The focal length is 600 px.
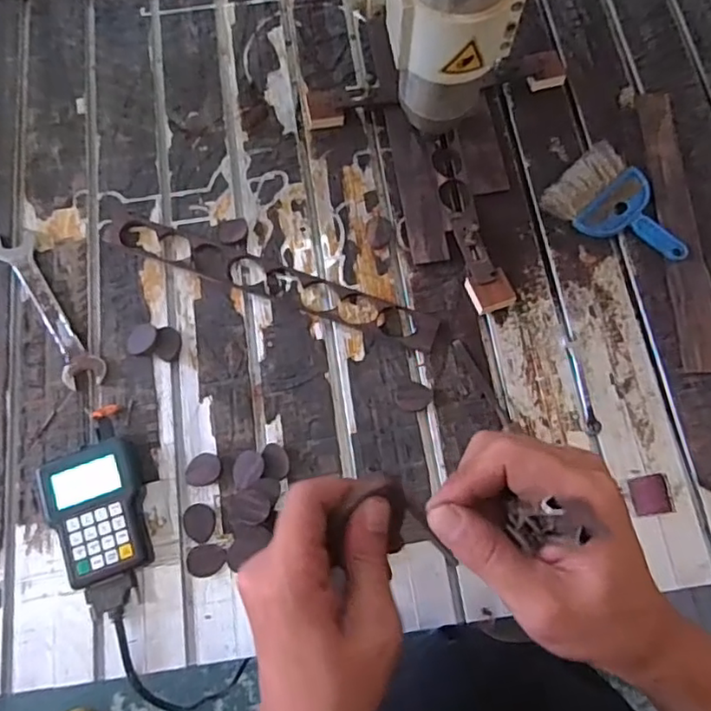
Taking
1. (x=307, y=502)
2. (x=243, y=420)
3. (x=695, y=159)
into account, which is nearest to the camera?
(x=307, y=502)

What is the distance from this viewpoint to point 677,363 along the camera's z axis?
749 millimetres

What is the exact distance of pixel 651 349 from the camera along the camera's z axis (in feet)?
2.49

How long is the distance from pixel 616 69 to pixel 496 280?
40.5cm

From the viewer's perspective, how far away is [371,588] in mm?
266

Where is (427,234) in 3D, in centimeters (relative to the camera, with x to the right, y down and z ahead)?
(9.6, -16.3, 80.1)

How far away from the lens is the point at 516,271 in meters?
0.80

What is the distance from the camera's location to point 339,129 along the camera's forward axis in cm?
86.0

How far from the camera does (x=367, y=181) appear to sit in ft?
2.74

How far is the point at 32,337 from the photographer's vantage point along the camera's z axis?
76.3 centimetres

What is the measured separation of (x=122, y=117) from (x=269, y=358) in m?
0.43

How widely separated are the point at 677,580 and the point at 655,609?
498 millimetres

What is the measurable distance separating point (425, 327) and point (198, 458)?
1.053 feet

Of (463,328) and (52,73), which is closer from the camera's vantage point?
(463,328)

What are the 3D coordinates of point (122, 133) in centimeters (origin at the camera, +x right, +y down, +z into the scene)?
(-33.6, -32.1, 86.0)

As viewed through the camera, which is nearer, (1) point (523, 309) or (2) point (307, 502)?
(2) point (307, 502)

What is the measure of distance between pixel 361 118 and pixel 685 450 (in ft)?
2.03

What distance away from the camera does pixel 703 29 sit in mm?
896

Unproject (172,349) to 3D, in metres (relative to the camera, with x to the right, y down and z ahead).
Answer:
(-0.232, -0.007, 0.753)

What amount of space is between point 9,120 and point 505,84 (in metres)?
0.73

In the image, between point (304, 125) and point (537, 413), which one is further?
point (304, 125)

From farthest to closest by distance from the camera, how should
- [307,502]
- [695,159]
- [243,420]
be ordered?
[695,159] > [243,420] > [307,502]

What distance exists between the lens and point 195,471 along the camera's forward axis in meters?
0.71
